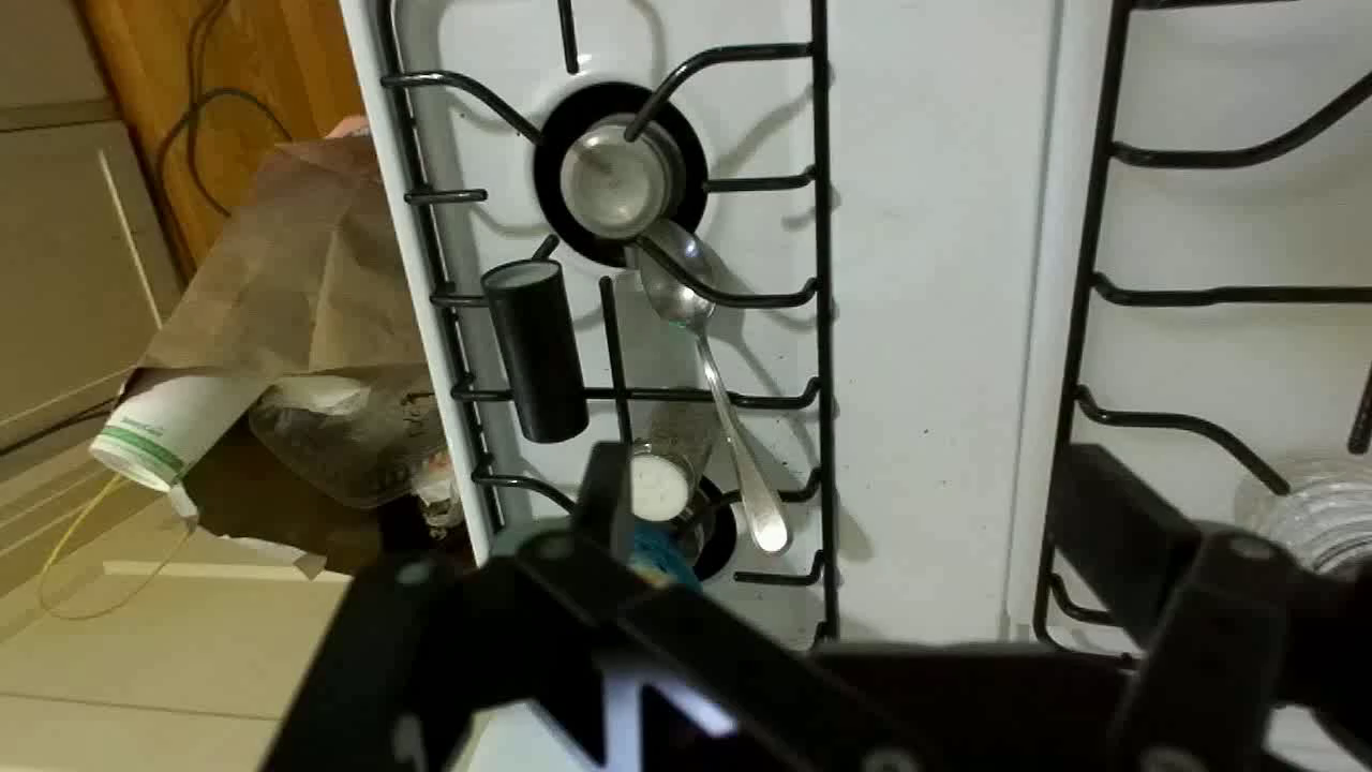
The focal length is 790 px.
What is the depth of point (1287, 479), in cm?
38.4
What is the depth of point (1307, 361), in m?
0.366
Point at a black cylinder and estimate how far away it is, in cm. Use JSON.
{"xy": [521, 285], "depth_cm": 38.3}
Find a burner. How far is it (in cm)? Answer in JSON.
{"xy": [612, 180], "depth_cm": 42.6}
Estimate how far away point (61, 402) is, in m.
1.459
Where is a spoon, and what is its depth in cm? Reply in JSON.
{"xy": [683, 309], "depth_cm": 43.7}
